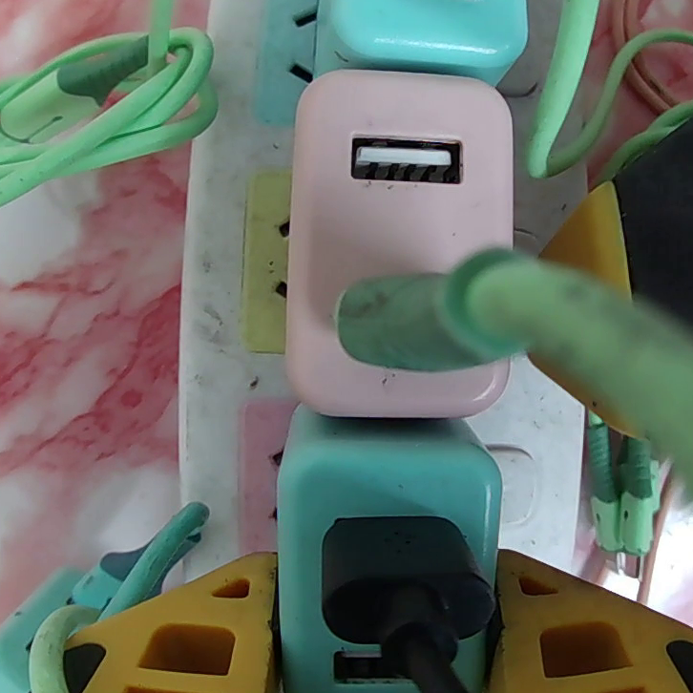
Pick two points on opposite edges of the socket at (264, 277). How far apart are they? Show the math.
Actual span ≈ 3.4 cm
Edge pixels: (262, 352), (269, 171)
Span in pixels = √((269 − 262)² + (352 − 171)²) = 181 px
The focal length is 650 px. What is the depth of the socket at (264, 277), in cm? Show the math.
Distance from the camera = focal length × actual span / span in pixels = 650 × 3.4 / 181 = 12.2 cm
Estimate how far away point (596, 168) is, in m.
0.154
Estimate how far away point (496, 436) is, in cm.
12.5
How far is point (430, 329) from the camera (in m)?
0.065
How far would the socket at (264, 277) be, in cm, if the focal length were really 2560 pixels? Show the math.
Distance from the camera = focal length × actual span / span in pixels = 2560 × 3.4 / 181 = 48.1 cm
